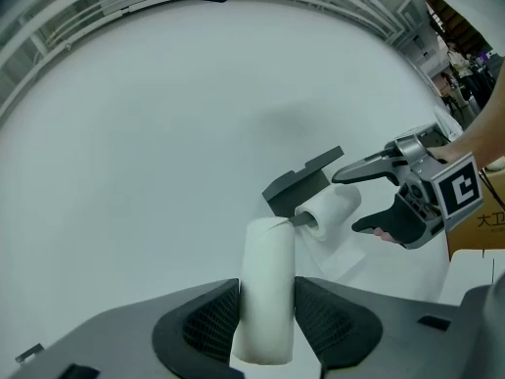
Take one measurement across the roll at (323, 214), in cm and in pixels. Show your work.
Physical size ≈ 12.5 cm
Edges: (305, 227), (358, 191)
Size in the image = √((358 − 305)² + (227 − 191)²) = 64 px
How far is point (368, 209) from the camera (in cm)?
38.8
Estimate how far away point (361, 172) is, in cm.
19.0
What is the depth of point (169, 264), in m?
0.250
